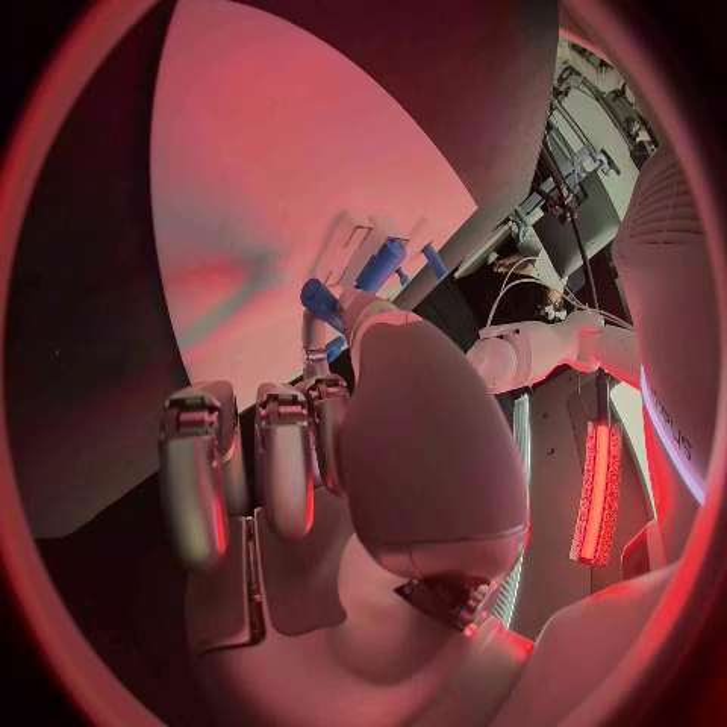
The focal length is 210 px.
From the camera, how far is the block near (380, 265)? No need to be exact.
16 cm.
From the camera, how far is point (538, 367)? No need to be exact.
31 cm.
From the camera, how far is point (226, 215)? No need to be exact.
7 cm.
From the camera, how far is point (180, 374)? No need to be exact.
13 cm.
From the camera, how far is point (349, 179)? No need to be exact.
10 cm.
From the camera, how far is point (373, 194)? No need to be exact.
12 cm.
